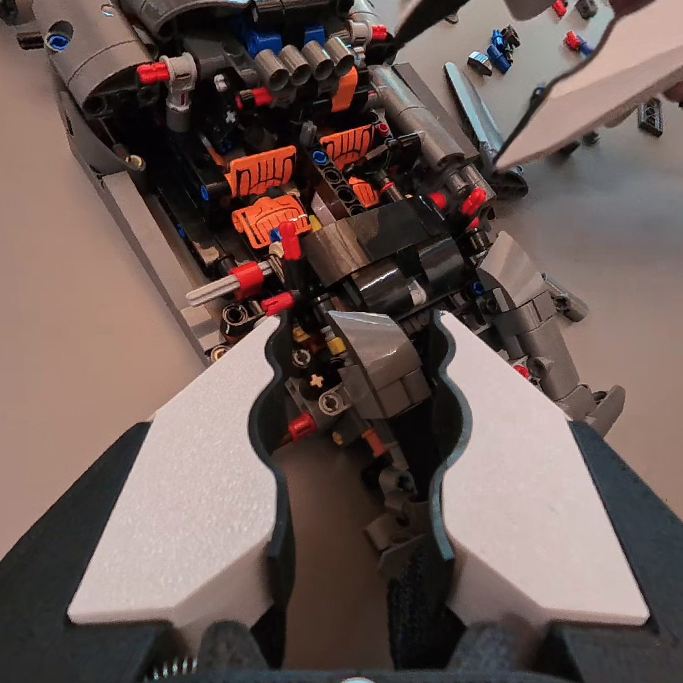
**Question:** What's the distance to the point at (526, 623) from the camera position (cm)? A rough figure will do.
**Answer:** about 6 centimeters

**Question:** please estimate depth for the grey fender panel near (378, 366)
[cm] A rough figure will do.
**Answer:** about 13 centimeters

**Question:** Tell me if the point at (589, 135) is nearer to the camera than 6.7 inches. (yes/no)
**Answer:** no

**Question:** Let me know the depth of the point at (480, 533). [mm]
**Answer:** about 69 millimeters

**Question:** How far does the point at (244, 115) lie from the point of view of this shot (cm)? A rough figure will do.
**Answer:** about 16 centimeters

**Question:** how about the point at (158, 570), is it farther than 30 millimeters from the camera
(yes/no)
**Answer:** yes

